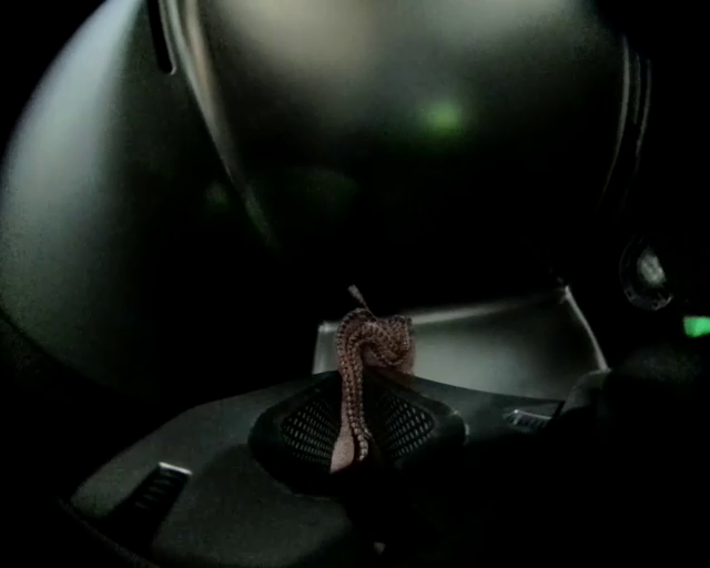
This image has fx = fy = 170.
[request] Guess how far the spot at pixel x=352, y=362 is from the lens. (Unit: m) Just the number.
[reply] 0.11
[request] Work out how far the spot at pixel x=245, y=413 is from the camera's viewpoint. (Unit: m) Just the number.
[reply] 0.05
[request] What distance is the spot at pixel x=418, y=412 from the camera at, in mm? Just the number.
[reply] 56
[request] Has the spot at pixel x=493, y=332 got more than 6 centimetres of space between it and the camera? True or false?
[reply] true
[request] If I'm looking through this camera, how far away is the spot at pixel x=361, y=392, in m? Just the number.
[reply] 0.10
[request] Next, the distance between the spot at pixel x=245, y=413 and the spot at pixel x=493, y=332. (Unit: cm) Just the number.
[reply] 17
